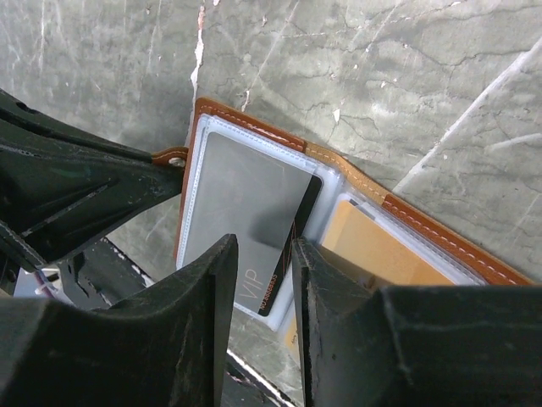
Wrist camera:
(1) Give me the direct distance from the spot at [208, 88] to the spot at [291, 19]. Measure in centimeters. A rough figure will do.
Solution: ~6 cm
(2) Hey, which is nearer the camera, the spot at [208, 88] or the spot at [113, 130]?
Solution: the spot at [208, 88]
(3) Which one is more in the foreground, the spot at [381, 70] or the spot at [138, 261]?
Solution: the spot at [381, 70]
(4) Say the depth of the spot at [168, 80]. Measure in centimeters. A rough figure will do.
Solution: ~19 cm
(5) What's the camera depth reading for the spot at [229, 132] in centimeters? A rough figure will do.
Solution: ~15 cm
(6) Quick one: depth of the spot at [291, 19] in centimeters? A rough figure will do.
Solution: ~13 cm
